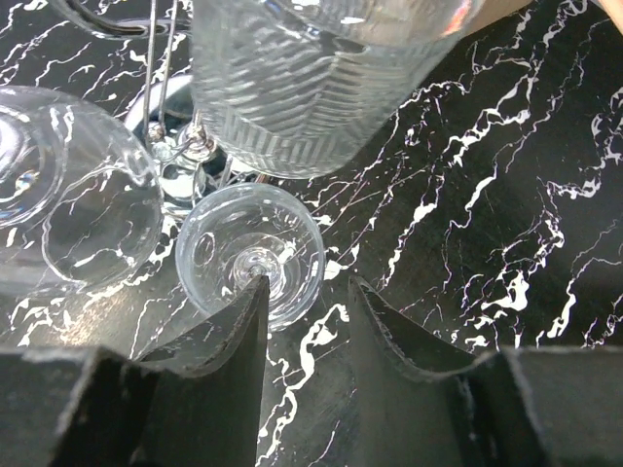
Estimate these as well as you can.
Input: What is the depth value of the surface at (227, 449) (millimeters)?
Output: Approximately 75 millimeters.
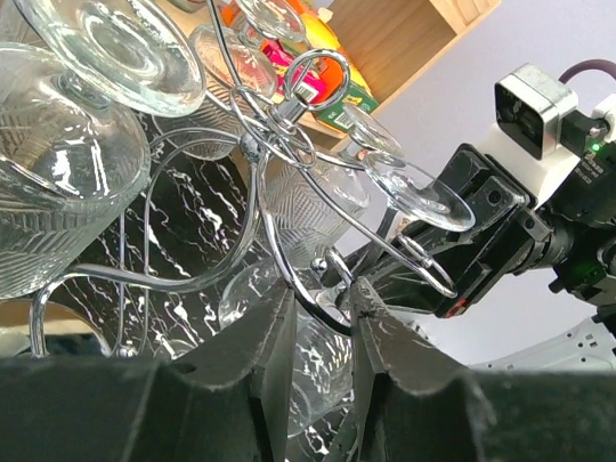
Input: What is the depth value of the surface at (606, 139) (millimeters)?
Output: Approximately 236 millimeters.
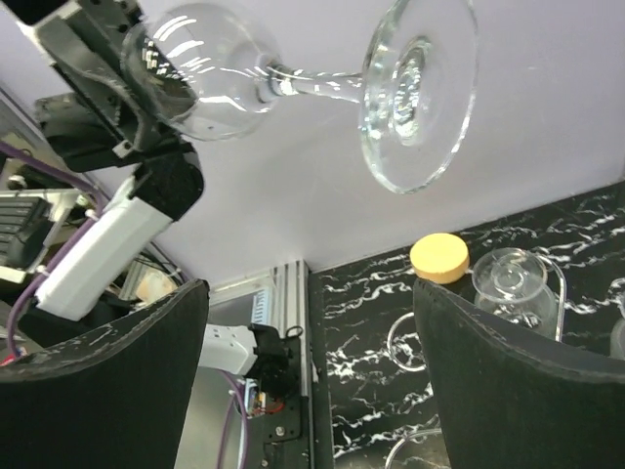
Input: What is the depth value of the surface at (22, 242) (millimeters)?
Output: Approximately 680 millimeters.
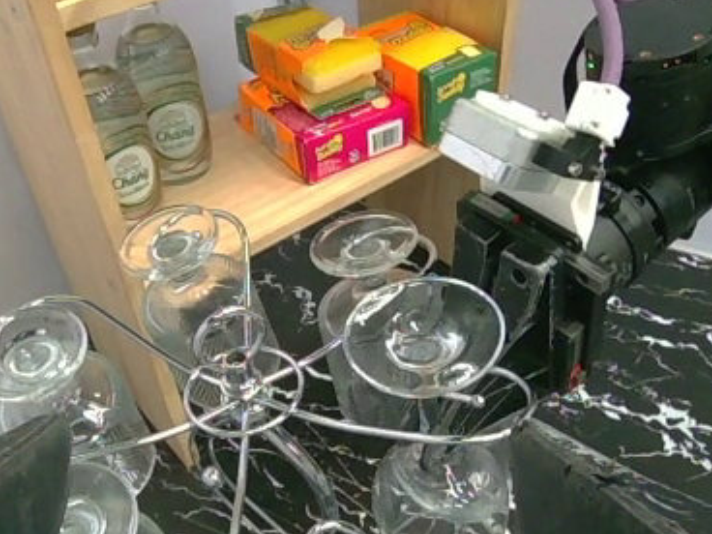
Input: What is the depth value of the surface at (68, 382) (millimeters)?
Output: Approximately 345 millimeters.
